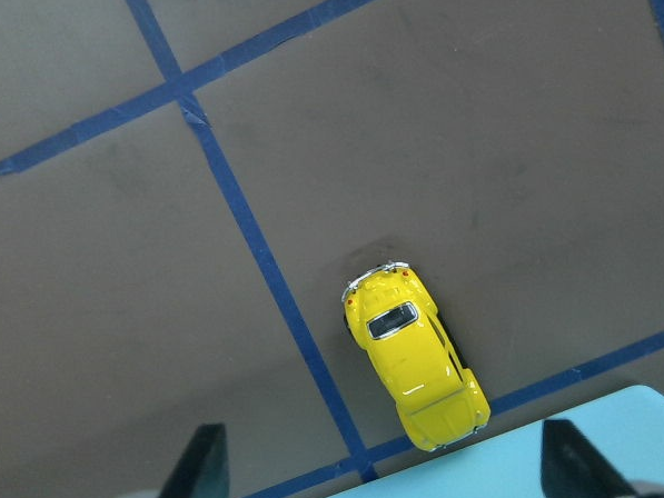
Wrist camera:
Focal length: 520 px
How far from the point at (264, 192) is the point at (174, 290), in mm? roughly 77 mm
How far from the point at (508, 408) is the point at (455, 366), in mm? roughly 65 mm
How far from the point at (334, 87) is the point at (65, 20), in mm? roughly 142 mm
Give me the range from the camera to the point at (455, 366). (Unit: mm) Close to 266 mm.
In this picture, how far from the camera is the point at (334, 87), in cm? About 26.8 cm from the camera.
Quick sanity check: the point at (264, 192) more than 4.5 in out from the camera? yep
